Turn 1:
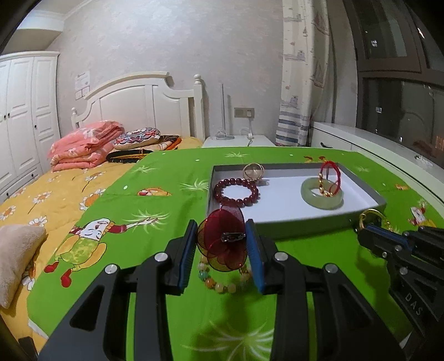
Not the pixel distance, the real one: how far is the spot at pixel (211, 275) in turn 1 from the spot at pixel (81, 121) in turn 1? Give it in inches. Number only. 83.3
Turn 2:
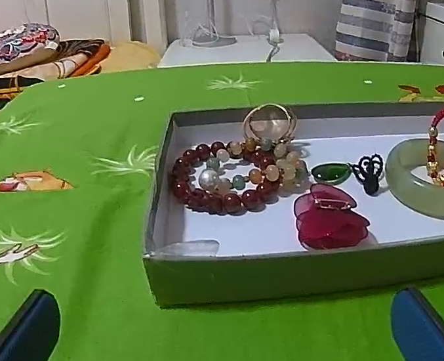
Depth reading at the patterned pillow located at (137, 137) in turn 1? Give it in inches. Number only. 41.4
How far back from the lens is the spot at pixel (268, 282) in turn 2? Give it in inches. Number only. 7.3
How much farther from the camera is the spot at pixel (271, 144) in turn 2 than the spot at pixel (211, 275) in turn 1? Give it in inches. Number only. 5.5
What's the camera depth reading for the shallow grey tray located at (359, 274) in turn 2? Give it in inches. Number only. 7.4
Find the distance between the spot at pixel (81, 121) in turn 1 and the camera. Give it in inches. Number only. 53.4
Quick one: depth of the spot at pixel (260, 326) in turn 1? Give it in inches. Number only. 4.1
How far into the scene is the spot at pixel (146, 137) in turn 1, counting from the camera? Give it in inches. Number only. 42.2
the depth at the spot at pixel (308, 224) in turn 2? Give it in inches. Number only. 8.4
